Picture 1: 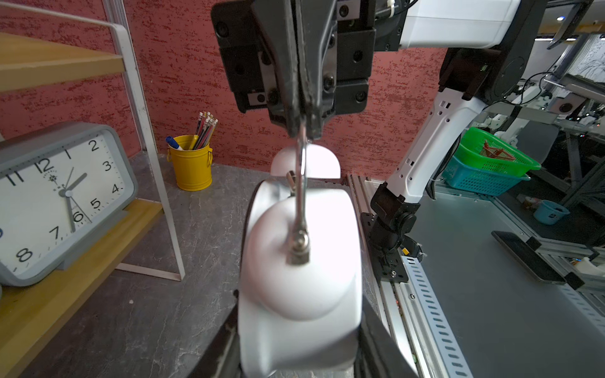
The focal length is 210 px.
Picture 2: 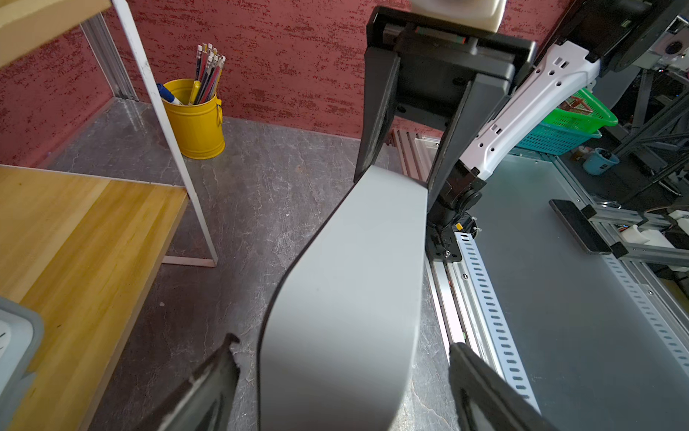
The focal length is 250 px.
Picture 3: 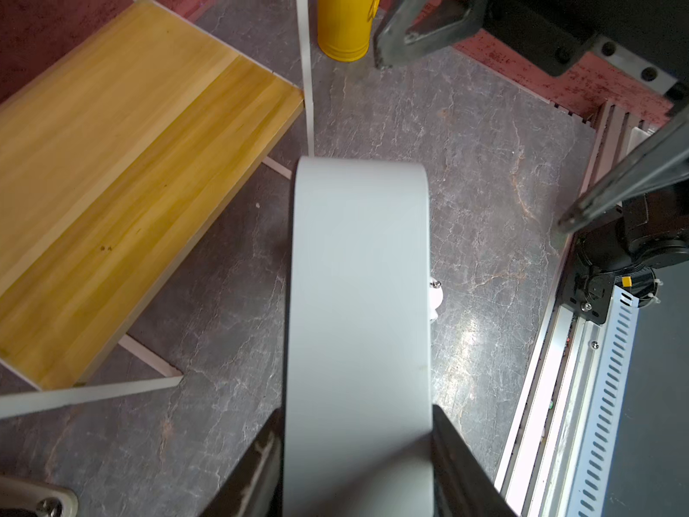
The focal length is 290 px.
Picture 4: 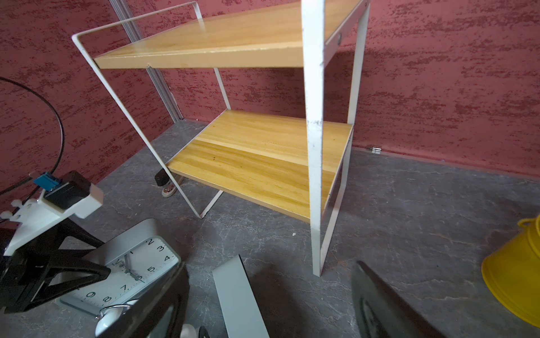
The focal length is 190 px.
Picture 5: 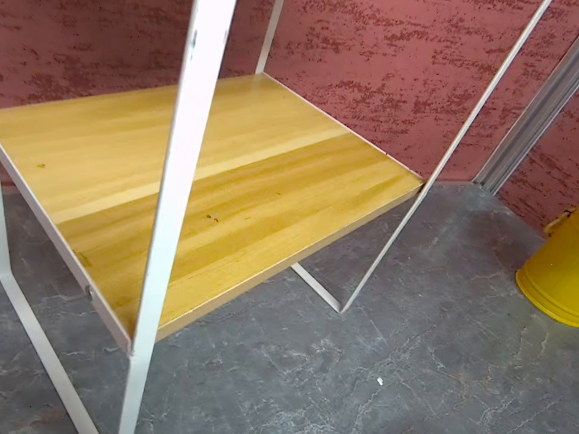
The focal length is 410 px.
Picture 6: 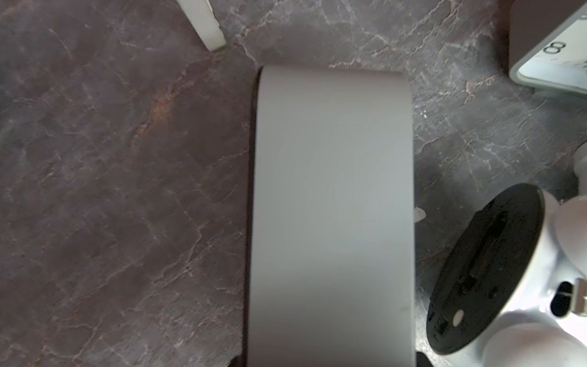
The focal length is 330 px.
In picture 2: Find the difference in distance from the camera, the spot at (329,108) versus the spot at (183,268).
Estimated 12.3 inches.

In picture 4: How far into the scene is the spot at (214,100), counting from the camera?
About 28.3 inches from the camera.

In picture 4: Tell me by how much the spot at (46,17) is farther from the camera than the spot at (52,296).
Close to 10.7 inches.

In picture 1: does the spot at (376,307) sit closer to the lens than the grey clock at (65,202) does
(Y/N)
N.

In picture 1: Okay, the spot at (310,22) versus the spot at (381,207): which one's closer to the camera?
The spot at (310,22).

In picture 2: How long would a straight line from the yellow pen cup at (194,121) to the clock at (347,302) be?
That's roughly 20.6 inches.

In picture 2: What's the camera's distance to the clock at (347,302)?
2.8 inches, roughly.

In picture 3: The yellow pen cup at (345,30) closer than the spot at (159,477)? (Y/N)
N.

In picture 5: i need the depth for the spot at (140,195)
It's 9.4 inches away.

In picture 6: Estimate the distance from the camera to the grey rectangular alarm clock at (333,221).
Depth: 3.2 inches.

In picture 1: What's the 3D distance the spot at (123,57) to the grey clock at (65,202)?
About 5.9 inches apart.

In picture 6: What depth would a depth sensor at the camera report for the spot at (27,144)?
Estimated at 8.4 inches.

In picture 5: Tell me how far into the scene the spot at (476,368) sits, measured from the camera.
Around 19.2 inches.

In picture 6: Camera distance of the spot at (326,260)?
Depth: 3.2 inches.

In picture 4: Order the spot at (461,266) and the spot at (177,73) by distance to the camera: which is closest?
Looks like the spot at (461,266).

